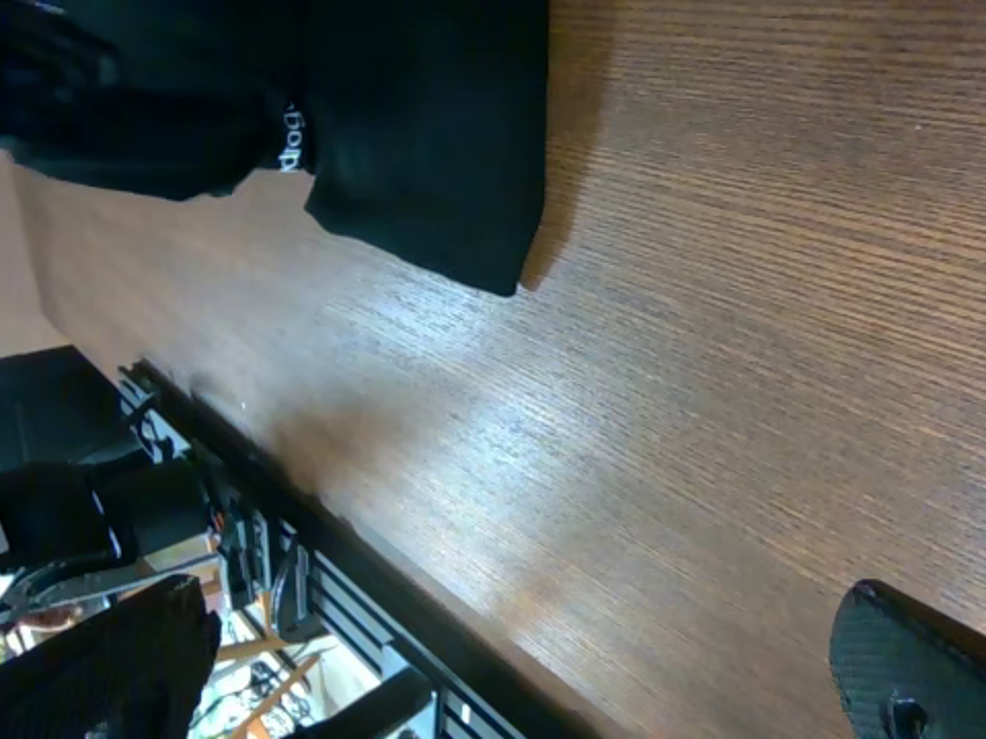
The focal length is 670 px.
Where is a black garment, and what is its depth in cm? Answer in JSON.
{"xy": [411, 79], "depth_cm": 26.5}
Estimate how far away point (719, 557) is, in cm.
23.8
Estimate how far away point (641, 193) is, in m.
0.226
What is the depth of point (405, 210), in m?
0.292
